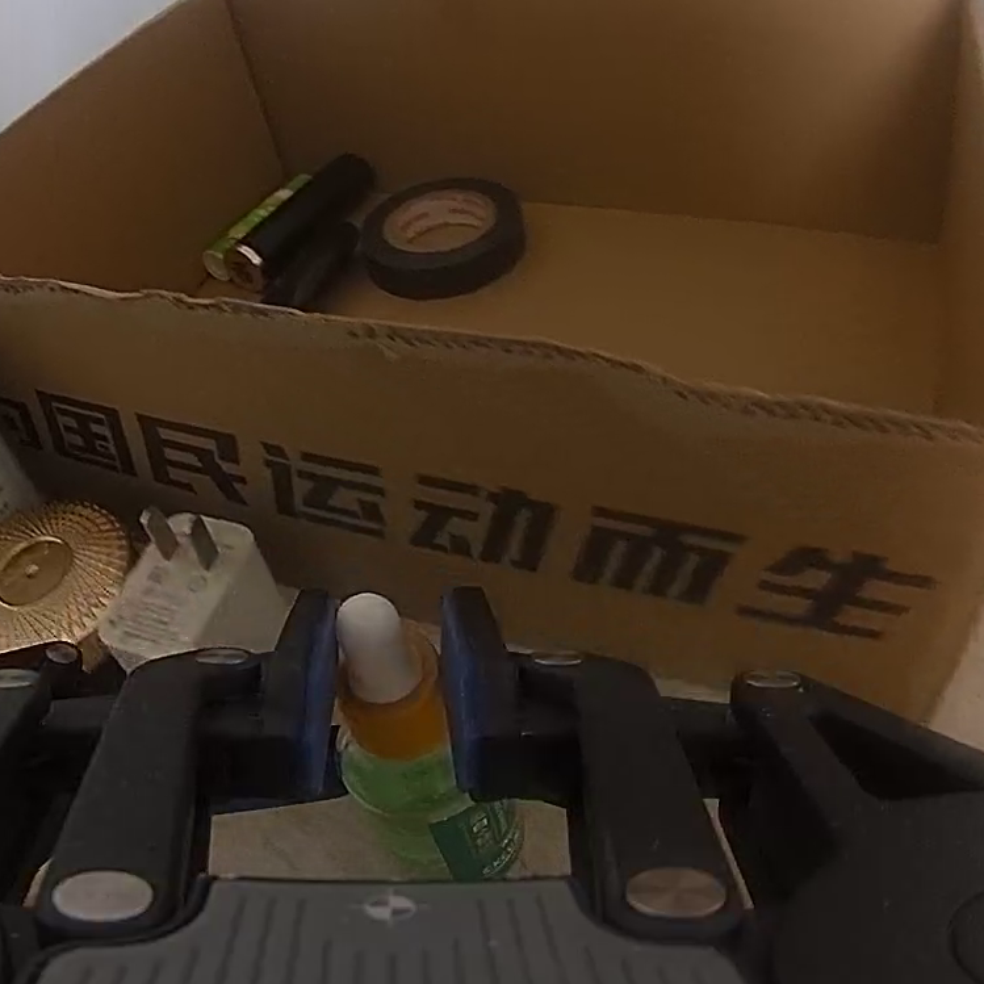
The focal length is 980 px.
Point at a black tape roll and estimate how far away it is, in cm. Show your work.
Position in the image: (446, 238)
Edges: (361, 253), (524, 224)
Span in pixels = √((524 - 361)² + (253 - 224)²) = 166 px
True span ≈ 6.2 cm
Depth = focal length × true span / span in pixels = 980 × 6.2 / 166 = 36.6 cm
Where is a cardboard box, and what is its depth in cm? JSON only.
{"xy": [744, 422], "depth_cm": 15.1}
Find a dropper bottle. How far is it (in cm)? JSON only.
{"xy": [394, 736], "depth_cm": 12.4}
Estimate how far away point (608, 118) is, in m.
0.35
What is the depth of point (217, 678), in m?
0.09
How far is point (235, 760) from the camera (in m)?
0.09
